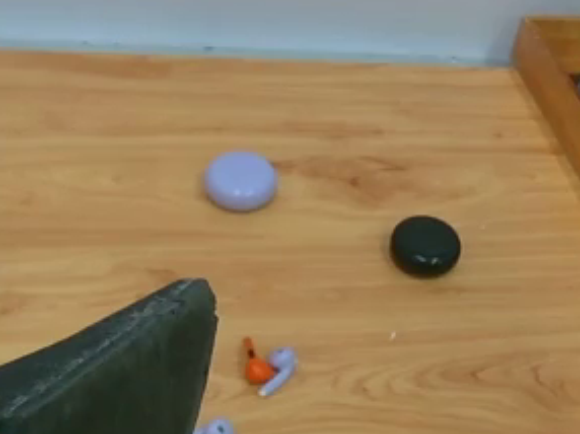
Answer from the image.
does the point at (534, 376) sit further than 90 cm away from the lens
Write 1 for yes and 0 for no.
0

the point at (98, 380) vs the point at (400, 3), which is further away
point at (400, 3)

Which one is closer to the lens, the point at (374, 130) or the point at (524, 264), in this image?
point at (524, 264)

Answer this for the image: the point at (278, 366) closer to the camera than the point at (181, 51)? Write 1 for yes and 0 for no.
1

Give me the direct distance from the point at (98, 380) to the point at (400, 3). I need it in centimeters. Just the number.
65.0

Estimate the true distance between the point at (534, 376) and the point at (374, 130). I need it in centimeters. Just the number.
24.8

